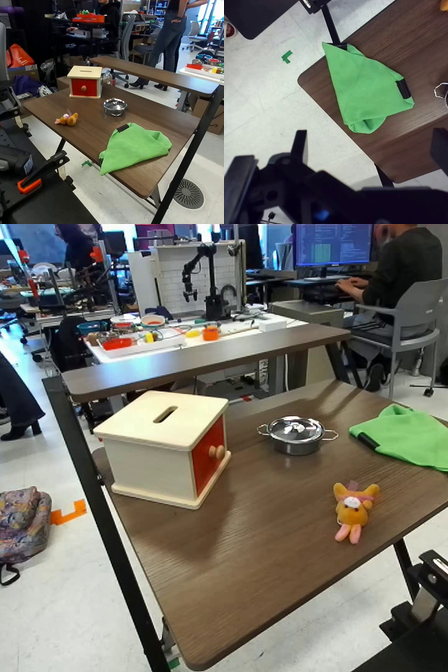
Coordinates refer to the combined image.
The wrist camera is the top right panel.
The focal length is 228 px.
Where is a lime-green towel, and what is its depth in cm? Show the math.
Location: (366, 90)
Endpoints: (334, 91), (398, 73)
Size in the image = sqrt((398 - 334)^2 + (91 - 73)^2) = 66 px
Physical size: about 15.1 cm
Distance from the camera = focal length * physical size / size in the image = 228 * 15.1 / 66 = 52.2 cm
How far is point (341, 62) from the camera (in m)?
0.508
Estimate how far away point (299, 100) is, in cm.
151.9
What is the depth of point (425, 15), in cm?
42.5
